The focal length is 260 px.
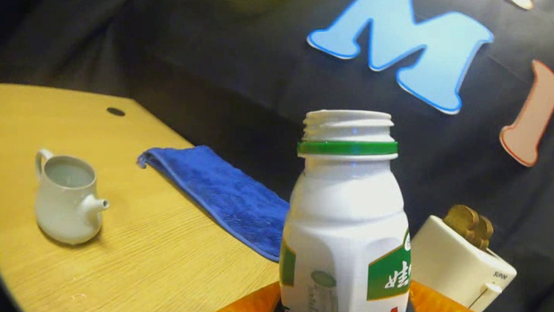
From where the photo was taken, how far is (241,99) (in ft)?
1.683

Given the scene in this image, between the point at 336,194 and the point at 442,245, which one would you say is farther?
the point at 442,245

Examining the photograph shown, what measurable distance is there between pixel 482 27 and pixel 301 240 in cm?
61.7

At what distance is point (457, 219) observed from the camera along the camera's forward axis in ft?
0.909

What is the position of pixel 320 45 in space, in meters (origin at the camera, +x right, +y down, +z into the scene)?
(0.072, -0.247, 0.438)

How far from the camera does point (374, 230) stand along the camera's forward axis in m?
0.076

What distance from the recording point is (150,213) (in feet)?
1.027

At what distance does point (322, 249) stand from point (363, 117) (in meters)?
0.055

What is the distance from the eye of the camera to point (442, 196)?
1.280 ft

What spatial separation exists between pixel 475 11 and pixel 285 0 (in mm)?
439

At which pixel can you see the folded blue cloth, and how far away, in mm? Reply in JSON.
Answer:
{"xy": [219, 195], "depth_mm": 408}

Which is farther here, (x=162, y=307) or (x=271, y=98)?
(x=271, y=98)

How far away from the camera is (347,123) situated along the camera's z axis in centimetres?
8.4

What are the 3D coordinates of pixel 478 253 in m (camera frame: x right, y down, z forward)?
(0.242, 0.137, 0.207)

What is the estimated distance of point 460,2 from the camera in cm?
34.4

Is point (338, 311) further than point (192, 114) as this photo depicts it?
No

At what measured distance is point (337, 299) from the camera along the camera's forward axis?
74 mm

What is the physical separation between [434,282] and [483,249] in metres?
0.088

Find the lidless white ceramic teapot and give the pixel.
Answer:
(67, 196)
